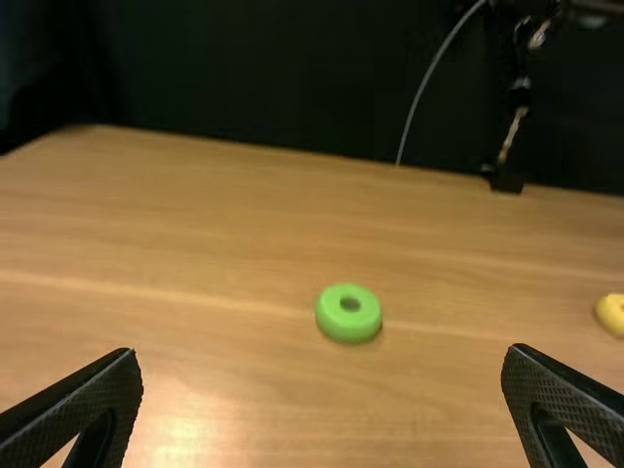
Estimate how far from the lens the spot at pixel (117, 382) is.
0.072 metres
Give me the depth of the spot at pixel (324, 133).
0.700 metres
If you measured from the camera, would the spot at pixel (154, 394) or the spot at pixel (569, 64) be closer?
the spot at pixel (154, 394)
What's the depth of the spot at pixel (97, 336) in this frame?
0.264 metres
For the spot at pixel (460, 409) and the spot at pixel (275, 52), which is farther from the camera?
the spot at pixel (275, 52)
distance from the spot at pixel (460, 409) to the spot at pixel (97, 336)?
0.254 metres
